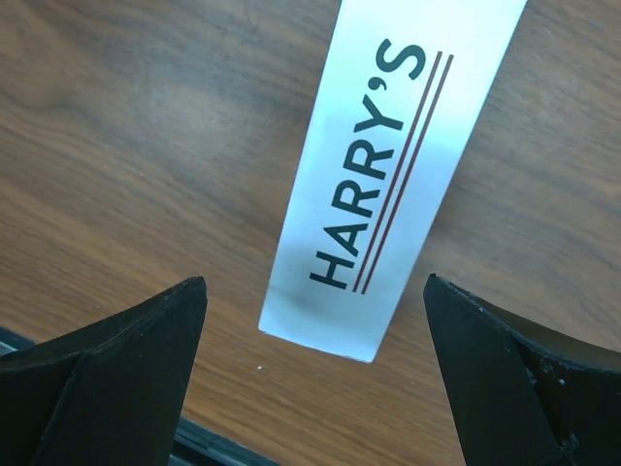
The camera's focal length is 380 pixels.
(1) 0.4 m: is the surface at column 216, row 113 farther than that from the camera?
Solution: No
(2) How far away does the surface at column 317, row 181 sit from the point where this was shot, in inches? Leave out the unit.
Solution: 5.8
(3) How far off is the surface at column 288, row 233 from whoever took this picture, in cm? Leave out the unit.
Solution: 15.7
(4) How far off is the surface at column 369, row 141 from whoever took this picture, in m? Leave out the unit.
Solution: 0.138
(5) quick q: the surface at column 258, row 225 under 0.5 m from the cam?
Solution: Yes
